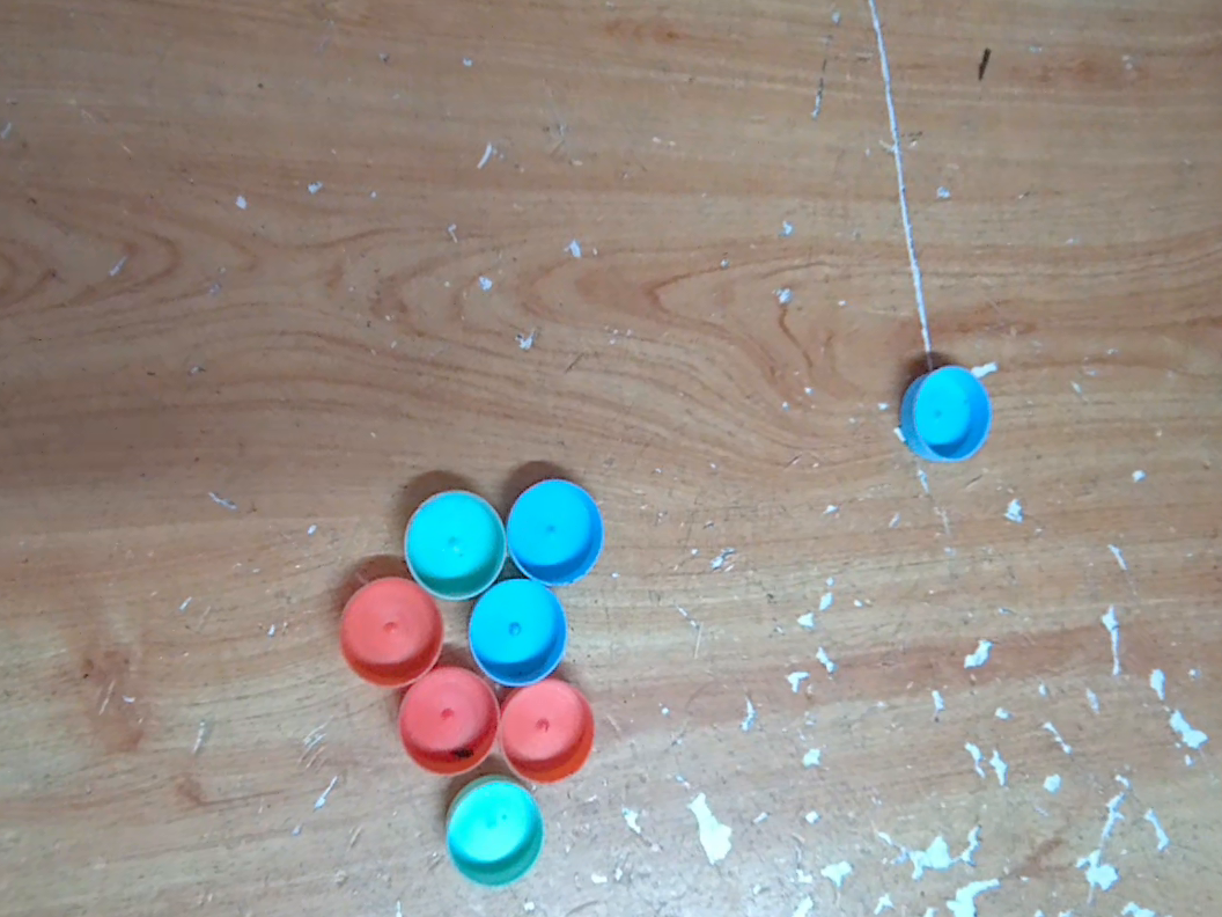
In the camera image, which way should you not move to go from the teal cap located at (x=494, y=834) toward the blue cap located at (x=941, y=405), right or left?
A. right B. left
B. left
Which side of the red cap located at (x=547, y=733), left or right in the image, would need padding to protect it from a sideways knock against the blue cap located at (x=941, y=405)?
A. right B. left
A. right
With y growing downward, would a filter keeping objects whose y is smaller than the y of the red cap located at (x=547, y=733) keep the blue cap located at (x=941, y=405)?
A. no B. yes
B. yes
If you rotated this photo by 180 degrees, would the blue cap located at (x=941, y=405) be the lower of the two, compared with the red cap located at (x=547, y=733)?
A. no B. yes
B. yes
